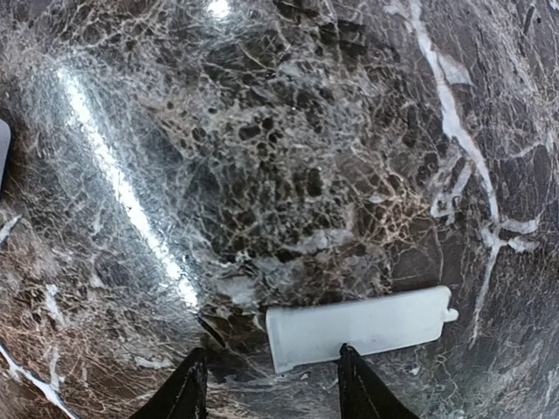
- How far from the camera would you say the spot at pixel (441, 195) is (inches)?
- 3.2 inches
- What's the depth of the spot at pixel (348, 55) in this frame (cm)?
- 7.4 centimeters
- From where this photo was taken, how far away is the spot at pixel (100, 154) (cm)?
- 8.1 centimeters
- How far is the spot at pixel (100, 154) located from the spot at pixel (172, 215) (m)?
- 0.030 meters
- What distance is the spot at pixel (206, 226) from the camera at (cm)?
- 8.6 centimeters
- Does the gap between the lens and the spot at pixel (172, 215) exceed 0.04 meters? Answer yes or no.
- yes
